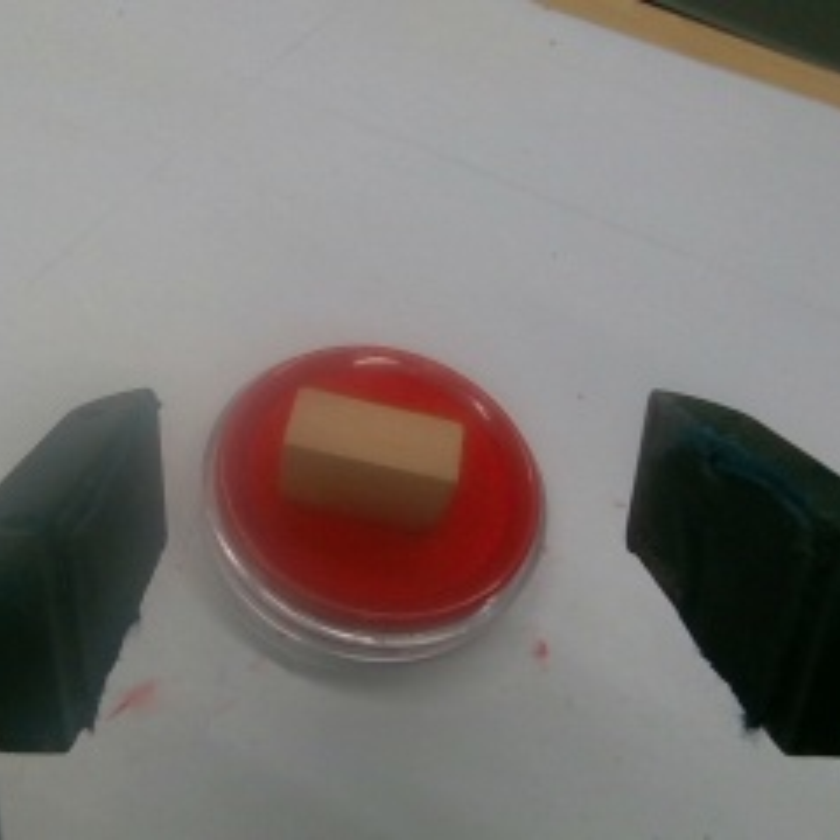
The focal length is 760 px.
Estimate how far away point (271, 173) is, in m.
0.260
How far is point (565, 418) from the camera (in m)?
0.215
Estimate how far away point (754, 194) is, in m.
0.299
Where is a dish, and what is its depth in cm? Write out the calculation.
Position in the image: (369, 568)
Opposite edges: (215, 504), (540, 504)
Apparent size = 540 - 215 = 325 px
Actual size ≈ 7.4 cm
Distance from the camera = focal length · actual size / apparent size = 760 · 7.4 / 325 = 17.3 cm
